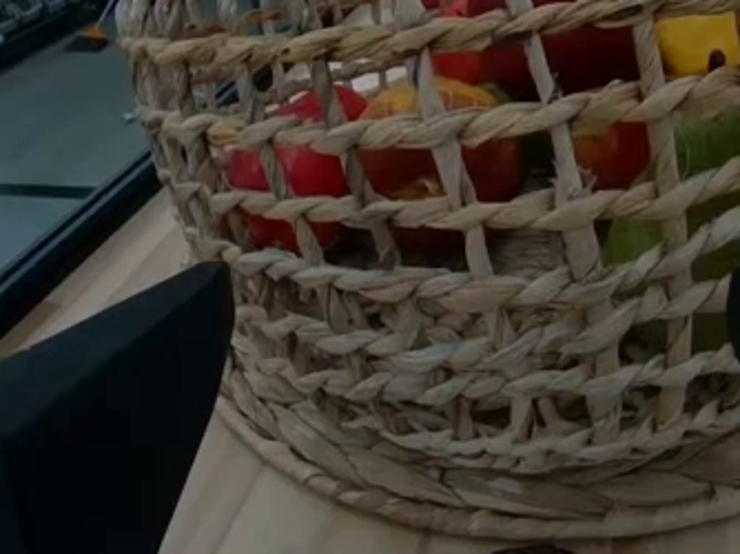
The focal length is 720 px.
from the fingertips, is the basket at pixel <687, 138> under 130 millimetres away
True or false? True.
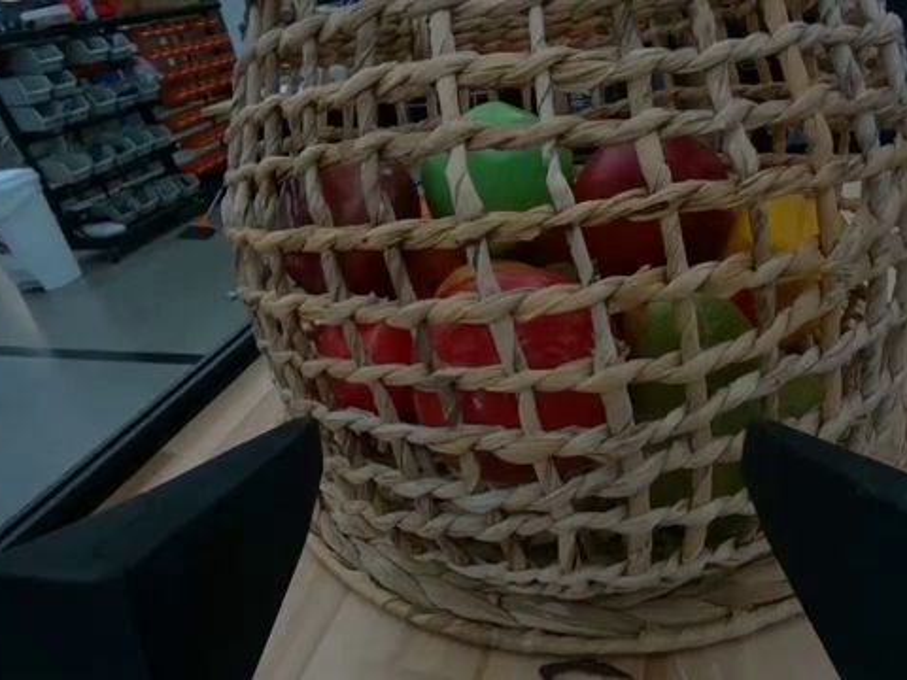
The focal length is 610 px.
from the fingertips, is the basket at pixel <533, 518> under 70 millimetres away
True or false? False.
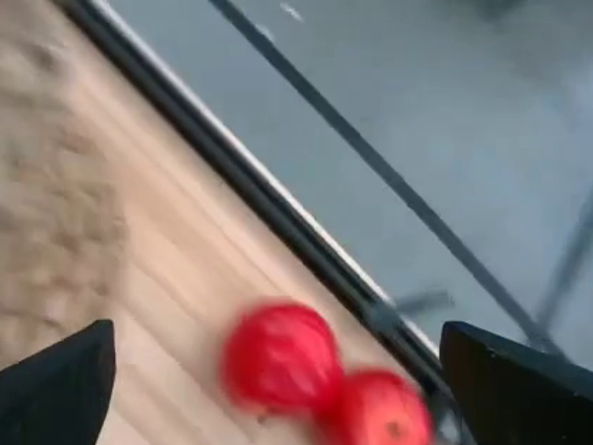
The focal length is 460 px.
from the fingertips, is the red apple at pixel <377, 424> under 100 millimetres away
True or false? False.
